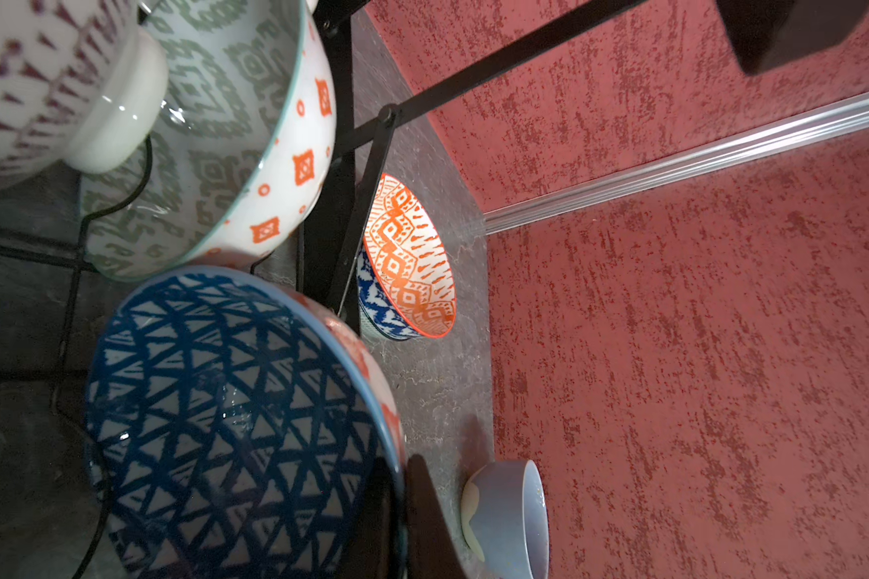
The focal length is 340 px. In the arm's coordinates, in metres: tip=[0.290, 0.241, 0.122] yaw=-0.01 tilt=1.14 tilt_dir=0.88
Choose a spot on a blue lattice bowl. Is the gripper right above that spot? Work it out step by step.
Blue lattice bowl: pixel (243, 419)
Spot straight below the gripper: (223, 455)
Offset right in the image ~ 0.005 m
Offset up in the image ~ 0.013 m
Image right, in the arm's axes = (cos(yaw), sin(yaw)) = (cos(-0.01), sin(-0.01)) = (1.000, -0.010)
Image up, in the arm's axes = (-sin(yaw), cos(yaw)) = (0.010, 1.000)
Move = offset right * image right + offset up * image up = 0.005 * (1.000, -0.010) + 0.013 * (0.010, 1.000) = (0.005, 0.013) m
Goal = tip + move = (0.290, 0.241) + (0.005, 0.013) = (0.295, 0.254) m
Distance to move = sqrt(0.005**2 + 0.013**2) = 0.014 m
Lined up (within 0.02 m)? 0.014 < 0.02, so yes
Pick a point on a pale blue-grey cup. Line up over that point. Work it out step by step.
Pale blue-grey cup: pixel (504, 516)
Spot straight below the gripper: (223, 455)
Offset right in the image ~ 0.312 m
Offset up in the image ~ -0.086 m
Image right, in the arm's axes = (cos(yaw), sin(yaw)) = (cos(-0.01), sin(-0.01)) = (1.000, -0.010)
Image up, in the arm's axes = (-sin(yaw), cos(yaw)) = (0.010, 1.000)
Move = offset right * image right + offset up * image up = 0.312 * (1.000, -0.010) + (-0.086) * (0.010, 1.000) = (0.311, -0.089) m
Goal = tip + move = (0.290, 0.241) + (0.311, -0.089) = (0.601, 0.152) m
Distance to move = sqrt(0.311**2 + (-0.089)**2) = 0.323 m
Lined up to begin with (within 0.02 m)? 0.323 >= 0.02, so no
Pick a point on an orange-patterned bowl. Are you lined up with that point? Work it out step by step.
Orange-patterned bowl: pixel (408, 263)
Spot straight below the gripper: (223, 455)
Offset right in the image ~ 0.145 m
Offset up in the image ~ 0.129 m
Image right, in the arm's axes = (cos(yaw), sin(yaw)) = (cos(-0.01), sin(-0.01)) = (1.000, -0.010)
Image up, in the arm's axes = (-sin(yaw), cos(yaw)) = (0.010, 1.000)
Move = offset right * image right + offset up * image up = 0.145 * (1.000, -0.010) + 0.129 * (0.010, 1.000) = (0.146, 0.128) m
Goal = tip + move = (0.290, 0.241) + (0.146, 0.128) = (0.436, 0.369) m
Distance to move = sqrt(0.146**2 + 0.128**2) = 0.194 m
Lined up (within 0.02 m)? 0.194 >= 0.02, so no
